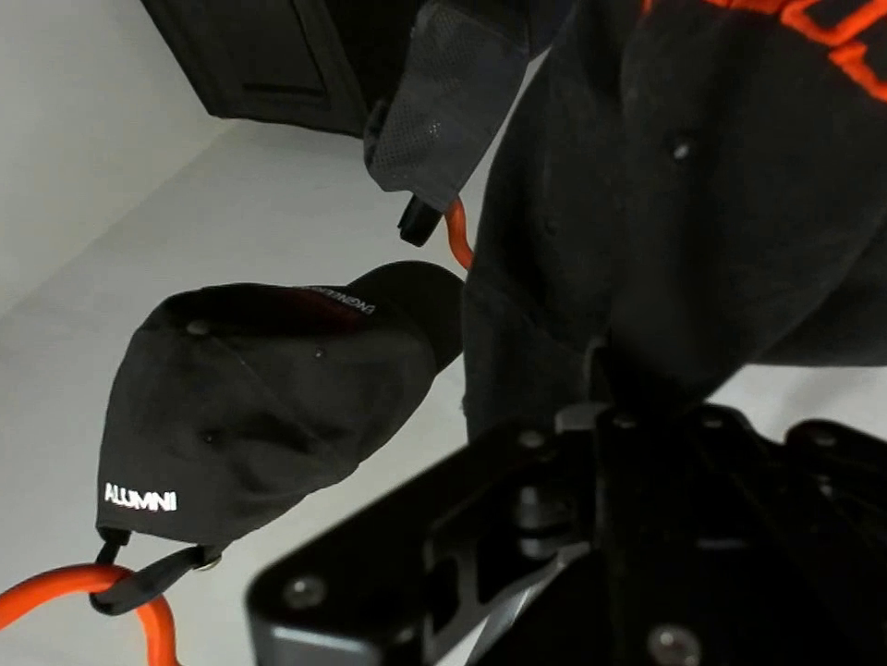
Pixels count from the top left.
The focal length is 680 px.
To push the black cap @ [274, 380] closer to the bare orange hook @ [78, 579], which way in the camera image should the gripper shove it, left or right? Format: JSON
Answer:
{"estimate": "left"}
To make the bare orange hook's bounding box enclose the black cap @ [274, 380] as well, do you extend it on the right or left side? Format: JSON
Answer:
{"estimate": "right"}
